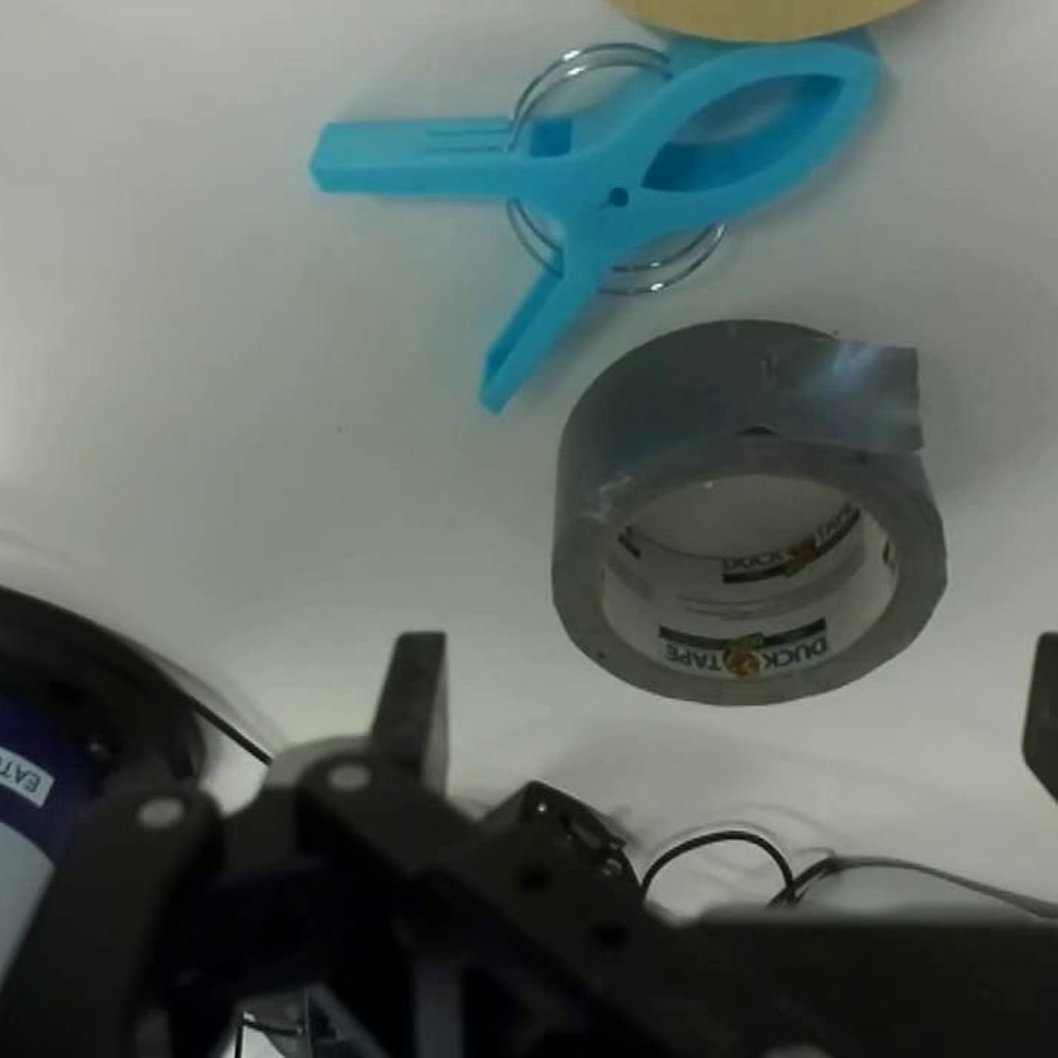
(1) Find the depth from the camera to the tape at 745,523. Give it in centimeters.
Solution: 33.7 centimeters
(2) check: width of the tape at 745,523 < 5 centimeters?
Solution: No
